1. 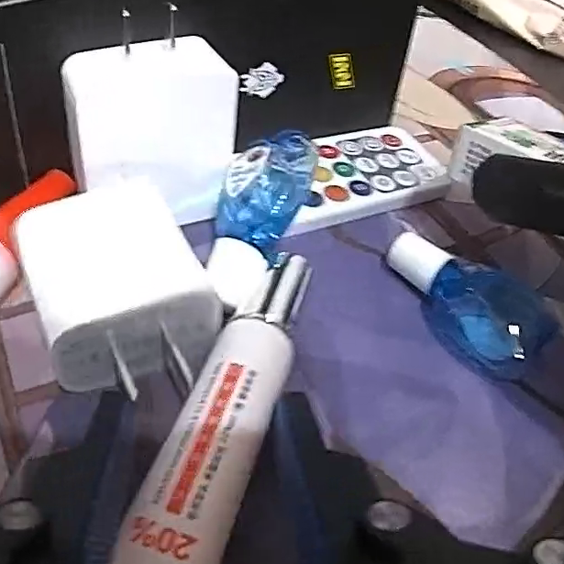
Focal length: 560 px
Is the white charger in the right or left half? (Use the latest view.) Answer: Left.
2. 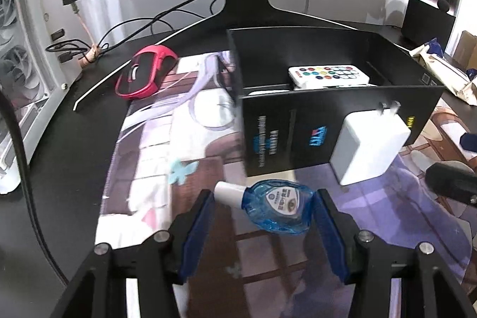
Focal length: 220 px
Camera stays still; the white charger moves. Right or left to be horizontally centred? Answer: Left.
